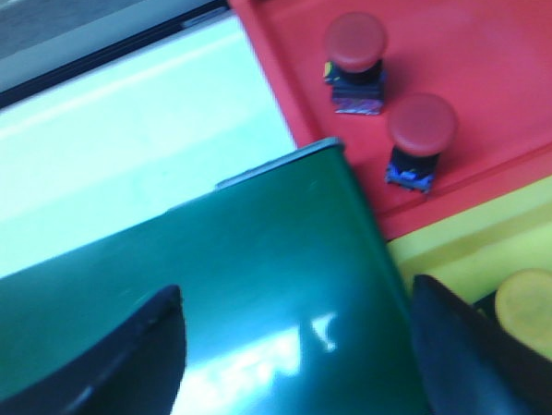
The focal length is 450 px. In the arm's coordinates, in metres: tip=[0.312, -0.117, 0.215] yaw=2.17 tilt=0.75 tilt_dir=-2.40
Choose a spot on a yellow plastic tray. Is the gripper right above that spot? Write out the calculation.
Yellow plastic tray: pixel (536, 226)
Spot straight below the gripper: (338, 345)
Gap right in the image ≈ 0.128 m
Gap up in the image ≈ 0.072 m
Image right, in the arm's axes = (cos(yaw), sin(yaw)) = (cos(2.17), sin(2.17)) = (-0.564, 0.826)
Image up, in the arm's axes = (-sin(yaw), cos(yaw)) = (-0.826, -0.564)
Move = gap right × image right + gap up × image up = 0.128 × (-0.564, 0.826) + 0.072 × (-0.826, -0.564) = (-0.132, 0.065) m
Target = tip + move = (0.312, -0.117) + (-0.132, 0.065) = (0.180, -0.052) m
Distance to move = √((-0.132)² + 0.065²) = 0.147 m
Lined up (within 0.02 m)? 0.147 ≥ 0.02, so no
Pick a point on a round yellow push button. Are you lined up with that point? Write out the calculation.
Round yellow push button: pixel (536, 305)
Spot straight below the gripper: (338, 345)
Gap right in the image ≈ 0.095 m
Gap up in the image ≈ 0.015 m
Image right, in the arm's axes = (cos(yaw), sin(yaw)) = (cos(2.17), sin(2.17)) = (-0.564, 0.826)
Image up, in the arm's axes = (-sin(yaw), cos(yaw)) = (-0.826, -0.564)
Move = gap right × image right + gap up × image up = 0.095 × (-0.564, 0.826) + 0.015 × (-0.826, -0.564) = (-0.066, 0.070) m
Target = tip + move = (0.312, -0.117) + (-0.066, 0.070) = (0.246, -0.047) m
Distance to move = √((-0.066)² + 0.070²) = 0.096 m
Lined up (within 0.02 m)? 0.096 ≥ 0.02, so no
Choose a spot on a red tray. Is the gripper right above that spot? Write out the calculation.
Red tray: pixel (501, 48)
Spot straight below the gripper: (338, 345)
Gap right in the image ≈ 0.129 m
Gap up in the image ≈ 0.209 m
Image right, in the arm's axes = (cos(yaw), sin(yaw)) = (cos(2.17), sin(2.17)) = (-0.564, 0.826)
Image up, in the arm's axes = (-sin(yaw), cos(yaw)) = (-0.826, -0.564)
Move = gap right × image right + gap up × image up = 0.129 × (-0.564, 0.826) + 0.209 × (-0.826, -0.564) = (-0.245, -0.011) m
Target = tip + move = (0.312, -0.117) + (-0.245, -0.011) = (0.067, -0.128) m
Distance to move = √((-0.245)² + (-0.011)²) = 0.245 m
Lined up (within 0.02 m)? 0.245 ≥ 0.02, so no
